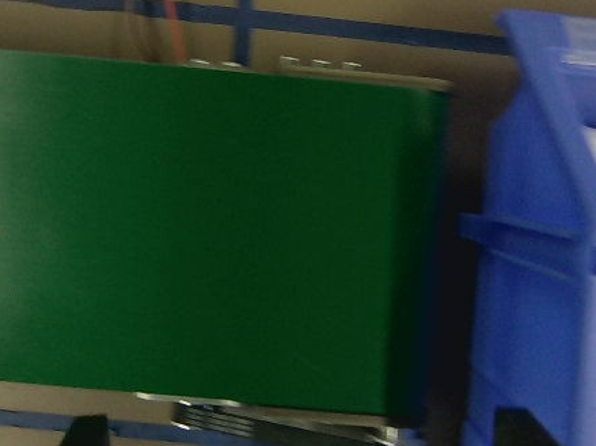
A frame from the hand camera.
distance from camera to the surface at (155, 296) (centimeters)?
28.5 cm.
What's the z-distance of the surface at (102, 29) from the camera (centimeters)?
34.0 cm.
Need depth of the surface at (515, 392) from the camera. Use centimeters.
30.0 cm.
Find the depth of the surface at (261, 430). Use centimeters.
30.9 cm.
